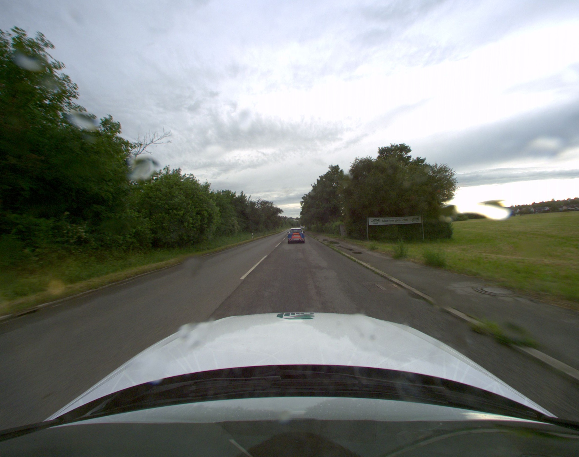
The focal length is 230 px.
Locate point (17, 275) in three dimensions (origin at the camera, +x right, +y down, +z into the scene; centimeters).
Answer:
(-898, 155, 766)

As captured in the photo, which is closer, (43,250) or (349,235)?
(43,250)

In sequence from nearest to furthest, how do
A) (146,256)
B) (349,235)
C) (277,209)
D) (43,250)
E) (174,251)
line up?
(43,250), (146,256), (174,251), (349,235), (277,209)

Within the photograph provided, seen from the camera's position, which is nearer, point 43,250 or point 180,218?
point 43,250

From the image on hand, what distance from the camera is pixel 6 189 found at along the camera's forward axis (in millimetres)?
7399

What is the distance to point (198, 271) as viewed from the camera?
30.9 feet

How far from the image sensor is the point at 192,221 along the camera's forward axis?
16.9m

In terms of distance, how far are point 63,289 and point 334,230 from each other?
3236cm

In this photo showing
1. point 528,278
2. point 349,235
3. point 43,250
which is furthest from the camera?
point 349,235

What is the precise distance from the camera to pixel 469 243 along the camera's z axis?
57.5ft

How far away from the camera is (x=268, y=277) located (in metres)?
7.32

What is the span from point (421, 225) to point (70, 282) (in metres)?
23.7

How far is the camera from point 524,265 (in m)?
7.04

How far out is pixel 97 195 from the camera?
479 inches

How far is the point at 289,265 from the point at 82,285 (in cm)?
698

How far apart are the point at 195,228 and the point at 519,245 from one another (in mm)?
22082

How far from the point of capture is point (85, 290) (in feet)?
21.6

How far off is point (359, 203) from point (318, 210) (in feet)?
87.5

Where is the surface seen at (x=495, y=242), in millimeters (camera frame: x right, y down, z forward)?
(15977, 1044, 17447)

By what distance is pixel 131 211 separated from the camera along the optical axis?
14696 millimetres

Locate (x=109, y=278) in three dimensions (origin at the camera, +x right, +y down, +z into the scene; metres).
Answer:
(-6.18, 1.69, 7.90)

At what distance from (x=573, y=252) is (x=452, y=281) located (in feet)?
34.3
